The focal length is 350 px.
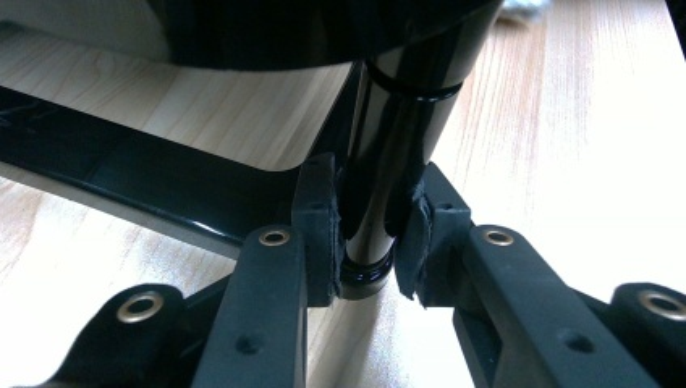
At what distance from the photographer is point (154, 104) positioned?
0.493 feet

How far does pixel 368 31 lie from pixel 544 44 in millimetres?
215

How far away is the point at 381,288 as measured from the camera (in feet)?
0.366

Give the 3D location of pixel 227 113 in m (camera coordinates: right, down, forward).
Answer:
(-0.050, -0.035, 0.151)

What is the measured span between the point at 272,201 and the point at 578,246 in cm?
11.4

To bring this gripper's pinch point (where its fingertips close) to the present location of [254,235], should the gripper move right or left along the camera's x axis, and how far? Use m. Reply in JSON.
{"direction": "left", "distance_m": 0.028}

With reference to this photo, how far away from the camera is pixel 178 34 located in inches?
1.36

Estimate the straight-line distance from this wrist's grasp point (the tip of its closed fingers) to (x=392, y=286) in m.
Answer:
0.029

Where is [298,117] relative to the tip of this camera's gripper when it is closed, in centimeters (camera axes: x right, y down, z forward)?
(-2.9, -3.6, 4.2)

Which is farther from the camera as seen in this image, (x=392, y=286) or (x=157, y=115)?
(x=157, y=115)

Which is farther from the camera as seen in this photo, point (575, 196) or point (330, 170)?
point (575, 196)

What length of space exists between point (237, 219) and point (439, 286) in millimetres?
61

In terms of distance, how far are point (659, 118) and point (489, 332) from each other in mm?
184

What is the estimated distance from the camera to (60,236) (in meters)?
0.114

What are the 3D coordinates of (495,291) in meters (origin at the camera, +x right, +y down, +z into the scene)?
(0.026, 0.017, 0.060)

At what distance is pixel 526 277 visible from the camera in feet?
0.203

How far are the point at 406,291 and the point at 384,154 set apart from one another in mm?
40

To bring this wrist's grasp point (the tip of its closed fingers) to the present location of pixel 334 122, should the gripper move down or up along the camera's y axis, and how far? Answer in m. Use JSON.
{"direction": "up", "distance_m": 0.032}

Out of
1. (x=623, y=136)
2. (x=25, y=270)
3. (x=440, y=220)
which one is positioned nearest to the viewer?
(x=440, y=220)

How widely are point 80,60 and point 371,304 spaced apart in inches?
6.71

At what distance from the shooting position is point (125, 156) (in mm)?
117

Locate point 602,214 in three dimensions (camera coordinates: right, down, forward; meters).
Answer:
(0.105, 0.008, 0.140)

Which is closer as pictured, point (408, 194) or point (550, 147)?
point (408, 194)

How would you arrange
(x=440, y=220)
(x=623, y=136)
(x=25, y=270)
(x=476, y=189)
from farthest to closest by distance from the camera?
(x=623, y=136), (x=476, y=189), (x=25, y=270), (x=440, y=220)

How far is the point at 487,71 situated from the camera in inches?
7.30

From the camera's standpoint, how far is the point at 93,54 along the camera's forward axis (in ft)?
0.540

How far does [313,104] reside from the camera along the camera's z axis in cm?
15.9
